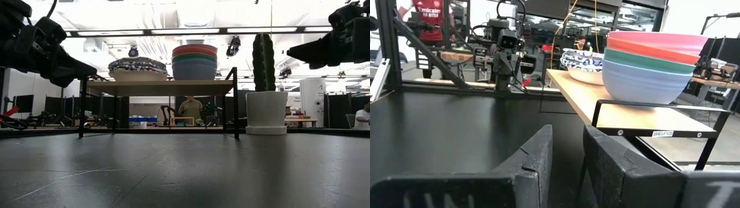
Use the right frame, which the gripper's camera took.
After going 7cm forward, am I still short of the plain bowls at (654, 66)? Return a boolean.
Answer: true
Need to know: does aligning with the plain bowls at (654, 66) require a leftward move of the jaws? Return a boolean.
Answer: false
